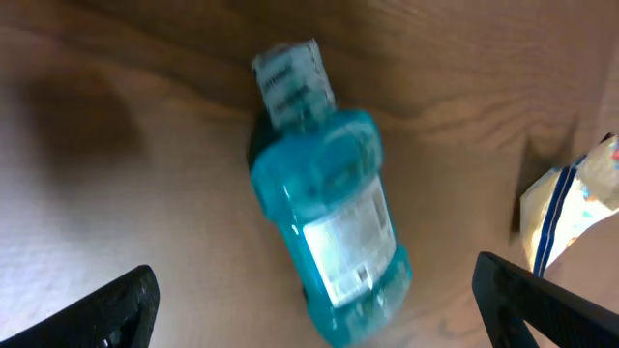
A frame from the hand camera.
(1) Range to the surface at (550, 14), in m?
Solution: ~0.353m
(2) Range to the snack packet near (571, 213), in m?
Solution: ~0.333m
(3) Range to the surface at (118, 331), in m?
Solution: ~0.083m
(4) Range to the surface at (363, 136), in m?
Solution: ~0.149m
